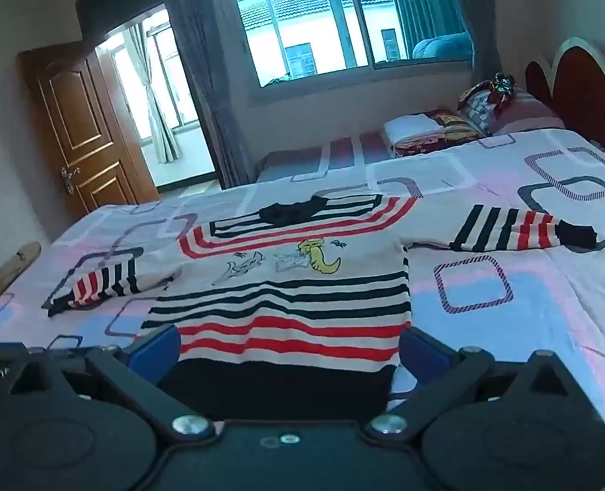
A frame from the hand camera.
<question>Which is closest to the camera between pixel (213, 355) and pixel (47, 226)?</question>
<answer>Pixel (213, 355).</answer>
<question>closest to cam between pixel (137, 78) and pixel (263, 159)?</question>
<answer>Pixel (263, 159).</answer>
<question>What's the distance from my viewpoint to pixel (168, 158), in metres? A rough figure will do.</question>
<answer>3.8 m.</answer>
<question>What is the distance between pixel (263, 159) and pixel (168, 158), measured point to point, in metres? A rough figure will do.</question>
<answer>2.0 m.</answer>
<question>Which is the far one, pixel (62, 129) or pixel (165, 187)?</question>
<answer>Pixel (165, 187).</answer>
<question>what's the real distance pixel (137, 78) to pixel (47, 226)
Give it in metres. A rough figure will do.</question>
<answer>2.6 m.</answer>
